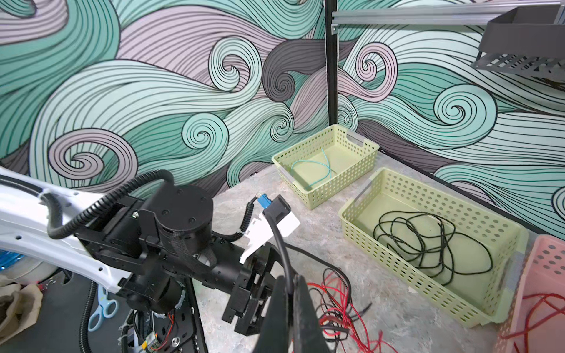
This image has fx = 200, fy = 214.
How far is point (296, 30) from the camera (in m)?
0.632
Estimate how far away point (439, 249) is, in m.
0.456
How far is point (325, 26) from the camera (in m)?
0.680
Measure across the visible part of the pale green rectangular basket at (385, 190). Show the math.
Real size: about 21.8 cm
Opposite edges: (412, 286), (455, 197)
Size in the image = sqrt((455 - 412)^2 + (286 - 197)^2) = 99 px
